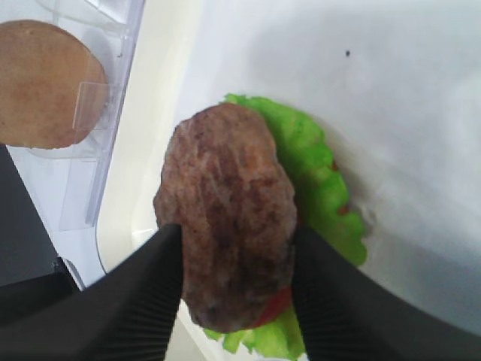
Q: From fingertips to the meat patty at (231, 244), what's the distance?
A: Looks like 13 millimetres.
